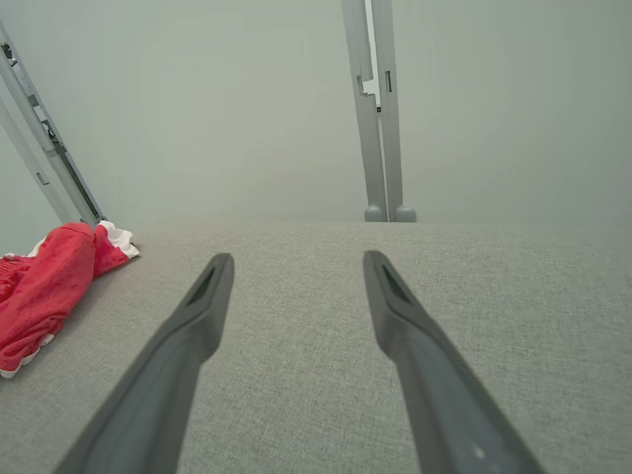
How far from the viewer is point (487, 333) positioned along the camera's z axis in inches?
8.88

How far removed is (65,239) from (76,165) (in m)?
0.934

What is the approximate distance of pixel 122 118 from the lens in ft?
2.828

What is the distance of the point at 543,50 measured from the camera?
492 mm

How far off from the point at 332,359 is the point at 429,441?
16.7 cm

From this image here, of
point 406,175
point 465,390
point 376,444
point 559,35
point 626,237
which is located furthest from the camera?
point 406,175

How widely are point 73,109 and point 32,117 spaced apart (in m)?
0.158

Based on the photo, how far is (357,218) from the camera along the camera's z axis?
762 millimetres

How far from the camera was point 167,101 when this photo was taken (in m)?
0.782

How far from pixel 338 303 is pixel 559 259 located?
188 millimetres

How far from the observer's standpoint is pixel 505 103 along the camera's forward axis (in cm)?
54.4

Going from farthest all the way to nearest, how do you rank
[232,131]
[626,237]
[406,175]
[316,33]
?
[232,131] > [406,175] > [316,33] > [626,237]

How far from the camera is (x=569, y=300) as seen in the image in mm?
241

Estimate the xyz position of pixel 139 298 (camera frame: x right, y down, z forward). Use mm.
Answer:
(-192, 67, 339)

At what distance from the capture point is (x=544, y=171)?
22.64 inches

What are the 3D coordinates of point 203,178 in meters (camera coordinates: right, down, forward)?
(-0.308, -0.161, 0.869)

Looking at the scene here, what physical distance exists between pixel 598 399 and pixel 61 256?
1.509 ft

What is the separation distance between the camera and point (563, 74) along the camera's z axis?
498mm

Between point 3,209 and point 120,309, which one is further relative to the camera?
point 3,209

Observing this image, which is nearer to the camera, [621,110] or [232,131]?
[621,110]

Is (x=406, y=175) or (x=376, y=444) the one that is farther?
(x=406, y=175)

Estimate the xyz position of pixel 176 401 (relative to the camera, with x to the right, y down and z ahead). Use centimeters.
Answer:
(-2.8, 3.3, 6.3)

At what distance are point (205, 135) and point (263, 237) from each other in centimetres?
50.1
